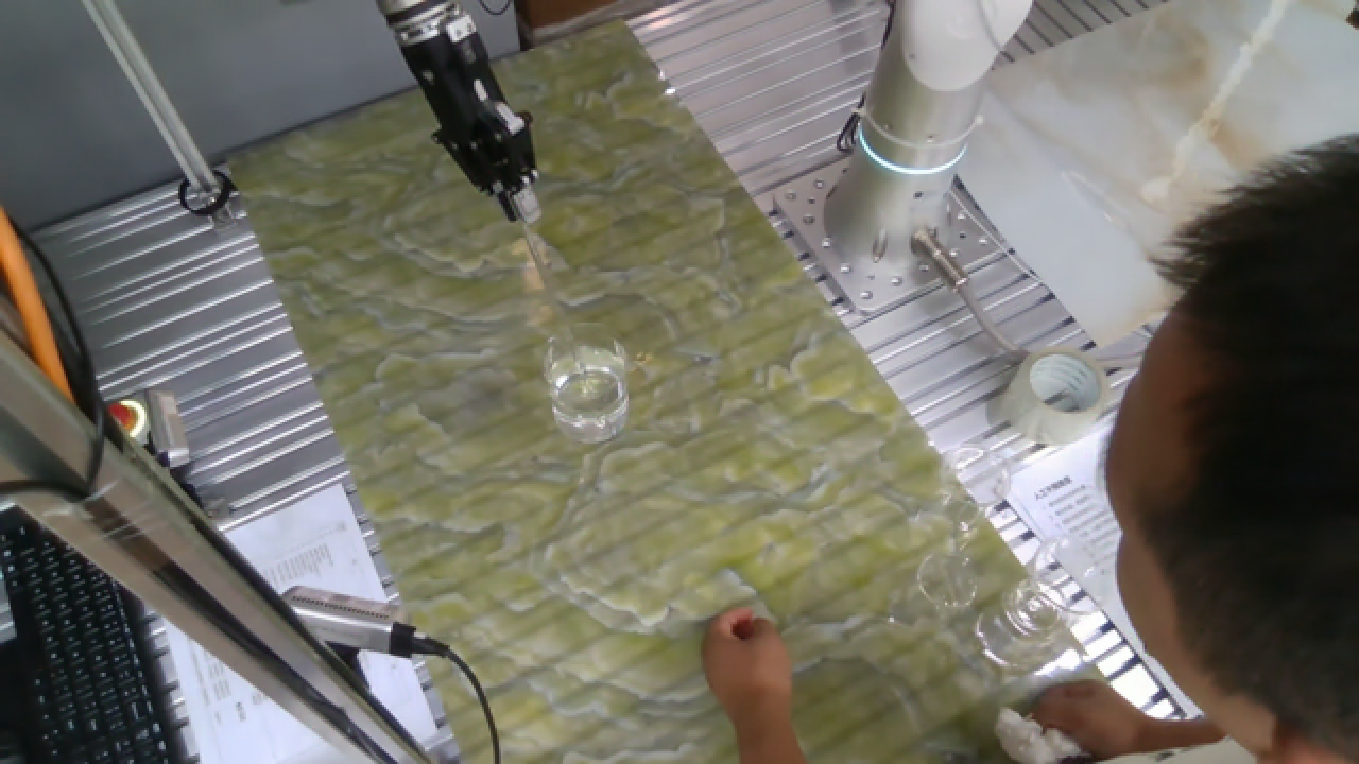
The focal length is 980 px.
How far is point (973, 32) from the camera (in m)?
0.941
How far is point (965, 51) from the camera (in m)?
0.962
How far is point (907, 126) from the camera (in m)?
1.060
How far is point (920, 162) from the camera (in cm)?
110.0
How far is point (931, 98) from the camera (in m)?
1.020
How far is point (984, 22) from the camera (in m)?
0.931
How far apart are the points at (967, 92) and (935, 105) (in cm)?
3.4
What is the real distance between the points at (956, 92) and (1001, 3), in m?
0.115
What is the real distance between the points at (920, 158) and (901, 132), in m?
0.042
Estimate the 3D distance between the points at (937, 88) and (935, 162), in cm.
11.3
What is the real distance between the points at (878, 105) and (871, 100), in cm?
1.5
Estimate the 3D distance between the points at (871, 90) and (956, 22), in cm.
16.1
